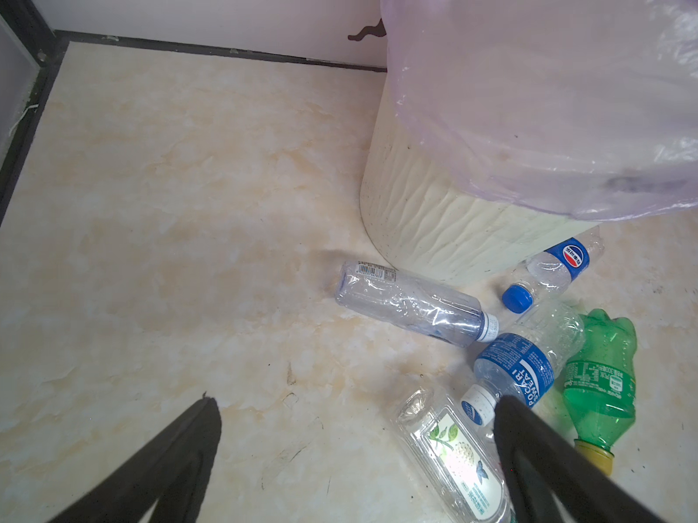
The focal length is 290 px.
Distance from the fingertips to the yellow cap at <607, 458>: 34.2 cm.
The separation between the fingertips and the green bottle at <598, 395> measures 34.4 cm.
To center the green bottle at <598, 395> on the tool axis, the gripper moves 25.7 cm to the right and 17.7 cm down.
